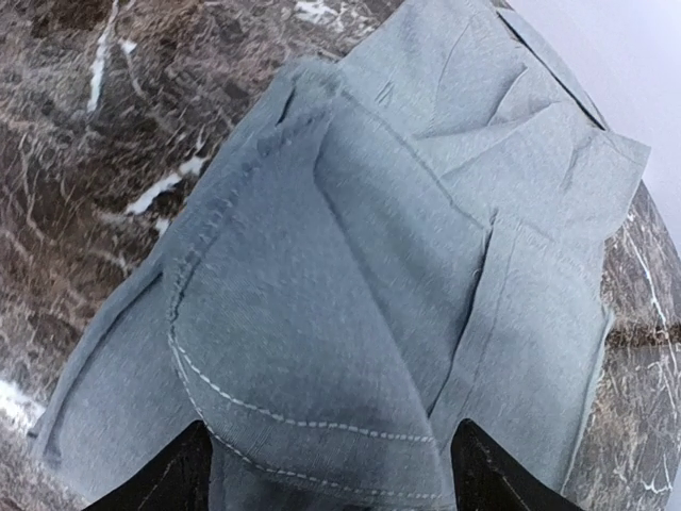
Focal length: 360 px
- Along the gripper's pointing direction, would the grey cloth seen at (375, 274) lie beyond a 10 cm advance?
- No
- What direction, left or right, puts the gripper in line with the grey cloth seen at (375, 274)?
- Right
